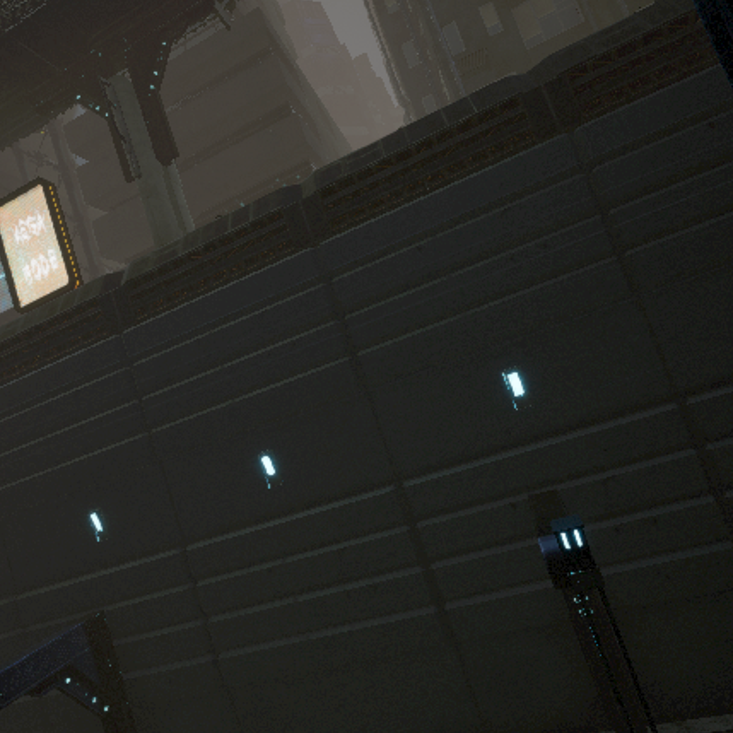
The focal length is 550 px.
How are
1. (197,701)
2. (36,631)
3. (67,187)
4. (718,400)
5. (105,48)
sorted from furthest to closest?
(67,187) → (105,48) → (36,631) → (197,701) → (718,400)

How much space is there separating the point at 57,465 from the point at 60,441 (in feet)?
2.69

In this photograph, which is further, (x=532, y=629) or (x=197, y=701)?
(x=197, y=701)

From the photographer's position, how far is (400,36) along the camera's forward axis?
27355mm

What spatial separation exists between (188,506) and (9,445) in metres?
6.07

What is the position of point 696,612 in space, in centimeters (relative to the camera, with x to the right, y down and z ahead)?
(649, 489, 1142)

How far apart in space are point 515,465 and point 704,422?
363cm

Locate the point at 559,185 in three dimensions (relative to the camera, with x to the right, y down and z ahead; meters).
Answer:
(4.00, -3.80, 11.90)

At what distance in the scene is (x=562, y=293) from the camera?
1185 cm

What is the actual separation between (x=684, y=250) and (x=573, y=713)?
32.2 feet

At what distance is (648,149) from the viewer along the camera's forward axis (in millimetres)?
11528

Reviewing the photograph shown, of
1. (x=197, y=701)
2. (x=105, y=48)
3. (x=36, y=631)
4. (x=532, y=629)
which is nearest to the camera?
(x=532, y=629)

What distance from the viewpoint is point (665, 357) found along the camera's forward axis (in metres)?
11.6

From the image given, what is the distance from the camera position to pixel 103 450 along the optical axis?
1444cm

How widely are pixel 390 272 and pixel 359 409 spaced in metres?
3.27

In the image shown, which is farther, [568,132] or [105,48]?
[105,48]

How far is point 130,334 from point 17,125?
44.4 ft

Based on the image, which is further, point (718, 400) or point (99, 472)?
point (99, 472)

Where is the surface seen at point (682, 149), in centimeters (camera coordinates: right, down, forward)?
(617, -427, 1139)

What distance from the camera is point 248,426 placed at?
13.4 metres

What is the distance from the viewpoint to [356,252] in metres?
12.9

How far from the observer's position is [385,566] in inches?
497

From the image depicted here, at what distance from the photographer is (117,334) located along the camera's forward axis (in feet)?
48.7
